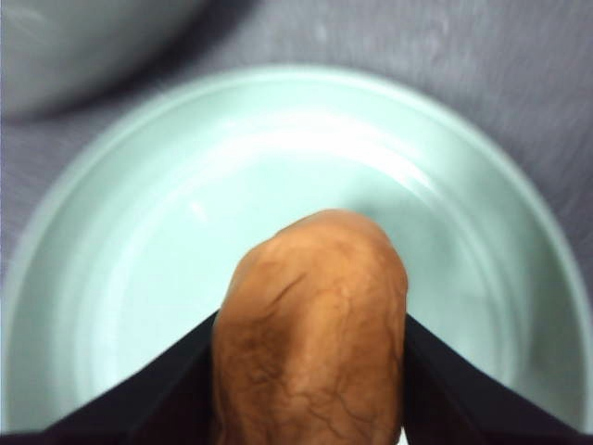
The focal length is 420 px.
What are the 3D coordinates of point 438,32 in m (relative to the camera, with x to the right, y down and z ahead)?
(0.057, -0.081, 0.181)

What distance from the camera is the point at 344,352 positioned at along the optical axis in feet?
0.279

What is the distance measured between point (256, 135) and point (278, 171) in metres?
0.017

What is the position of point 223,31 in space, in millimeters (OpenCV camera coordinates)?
(-38, -90, 198)

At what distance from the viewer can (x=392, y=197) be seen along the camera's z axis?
0.163m

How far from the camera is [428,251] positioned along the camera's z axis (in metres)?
0.158

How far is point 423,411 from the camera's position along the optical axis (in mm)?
92

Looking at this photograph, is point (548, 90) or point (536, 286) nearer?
point (536, 286)

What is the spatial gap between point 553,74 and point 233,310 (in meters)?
0.160

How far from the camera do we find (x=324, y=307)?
87mm

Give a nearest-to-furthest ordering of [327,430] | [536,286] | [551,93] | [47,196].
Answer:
[327,430], [536,286], [551,93], [47,196]

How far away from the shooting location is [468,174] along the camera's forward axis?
14.9 cm

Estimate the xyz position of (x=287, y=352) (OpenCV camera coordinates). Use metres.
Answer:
(-0.003, 0.027, 0.085)

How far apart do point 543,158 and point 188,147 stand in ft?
0.461

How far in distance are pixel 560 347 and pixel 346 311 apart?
0.086 m

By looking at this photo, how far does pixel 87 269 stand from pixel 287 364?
0.122 m

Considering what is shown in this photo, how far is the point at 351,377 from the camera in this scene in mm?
85

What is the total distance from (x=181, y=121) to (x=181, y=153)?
0.013m

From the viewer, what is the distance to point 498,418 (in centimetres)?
7.1

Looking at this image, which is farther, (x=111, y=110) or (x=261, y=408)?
(x=111, y=110)

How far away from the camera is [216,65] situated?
195 mm

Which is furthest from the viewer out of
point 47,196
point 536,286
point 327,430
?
point 47,196

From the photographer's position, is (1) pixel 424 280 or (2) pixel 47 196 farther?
(2) pixel 47 196
